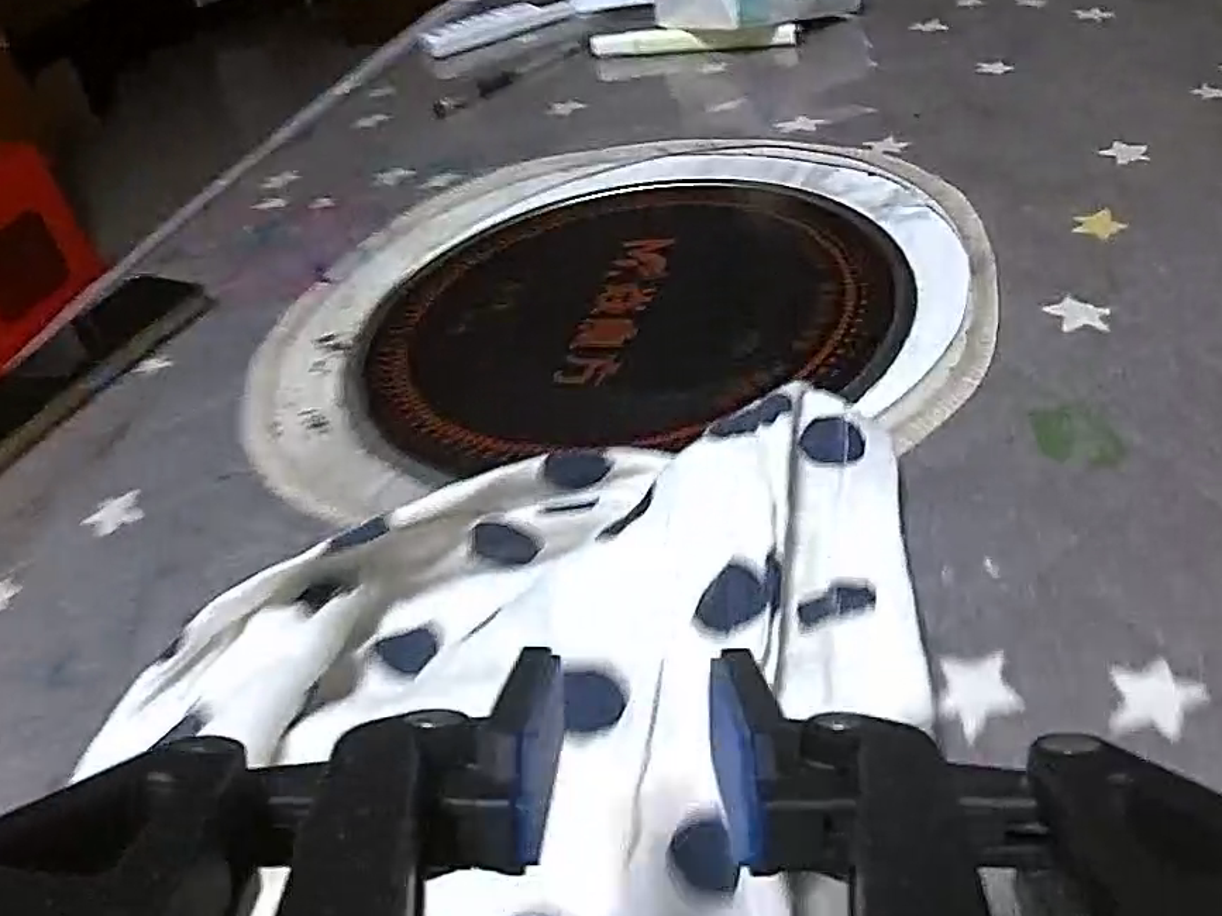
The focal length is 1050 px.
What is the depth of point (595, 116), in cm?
62.1
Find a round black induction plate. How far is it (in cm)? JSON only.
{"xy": [627, 317], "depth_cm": 43.0}
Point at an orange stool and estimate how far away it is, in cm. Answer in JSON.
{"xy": [0, 248], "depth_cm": 168.6}
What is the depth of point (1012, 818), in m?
0.080
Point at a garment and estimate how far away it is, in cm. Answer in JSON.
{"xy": [760, 540], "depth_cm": 25.9}
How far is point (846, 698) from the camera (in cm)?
22.2
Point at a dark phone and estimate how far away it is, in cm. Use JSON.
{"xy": [141, 312], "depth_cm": 49.9}
